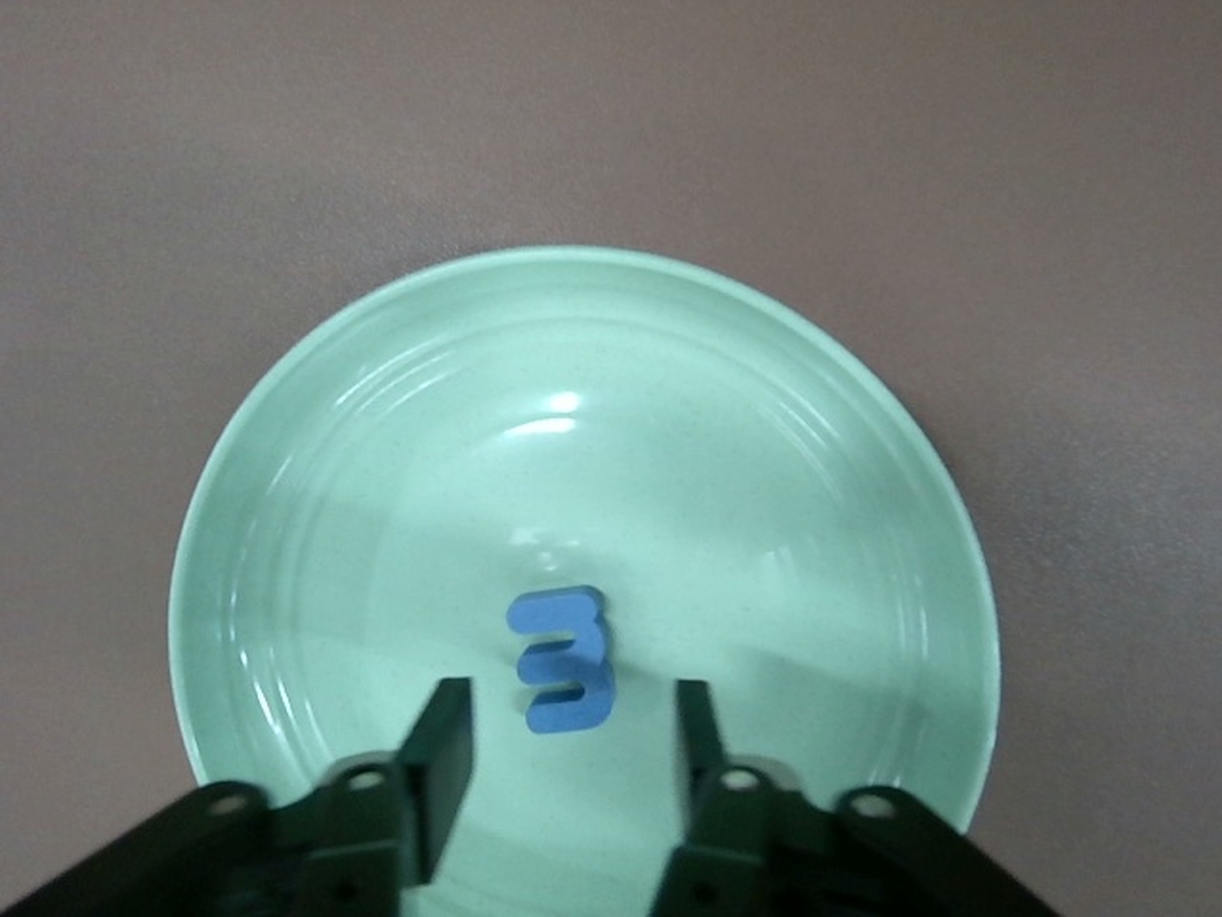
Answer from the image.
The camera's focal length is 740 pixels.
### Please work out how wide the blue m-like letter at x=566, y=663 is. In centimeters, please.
2.4 centimeters

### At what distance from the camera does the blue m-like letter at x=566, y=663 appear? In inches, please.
7.5 inches

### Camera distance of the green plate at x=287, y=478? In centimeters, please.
19.0 centimeters

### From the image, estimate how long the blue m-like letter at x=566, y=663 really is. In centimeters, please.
3.7 centimeters

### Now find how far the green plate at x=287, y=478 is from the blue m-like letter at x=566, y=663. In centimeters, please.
8.6 centimeters

